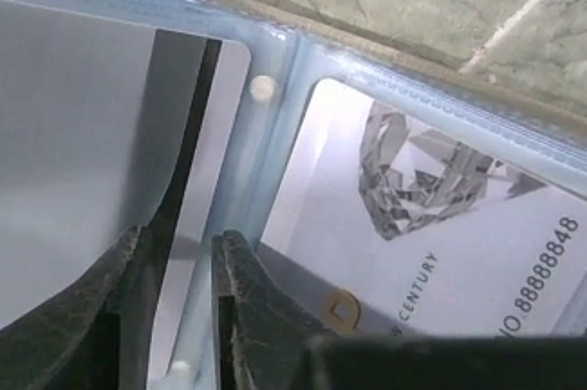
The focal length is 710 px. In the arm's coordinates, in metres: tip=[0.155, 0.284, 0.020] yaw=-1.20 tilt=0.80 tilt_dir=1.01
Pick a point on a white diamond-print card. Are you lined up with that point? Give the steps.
White diamond-print card: at (403, 230)
Where the gripper would land if lowered straight down: (199, 235)
Offset right in the picture ~ 0.044 m
Offset up in the picture ~ 0.011 m
Picture right, in the arm's axes = (cos(yaw), sin(yaw)) = (cos(-1.20), sin(-1.20)) = (0.362, -0.932)
Picture up, in the arm's axes = (-sin(yaw), cos(yaw)) = (0.932, 0.362)
Move = offset right * picture right + offset up * picture up = 0.044 * (0.362, -0.932) + 0.011 * (0.932, 0.362) = (0.026, -0.037) m
Goal = tip + move = (0.155, 0.284) + (0.026, -0.037) = (0.181, 0.247) m
Distance to move = sqrt(0.026**2 + (-0.037)**2) = 0.045 m
Lined up (within 0.02 m)? 0.045 >= 0.02, so no
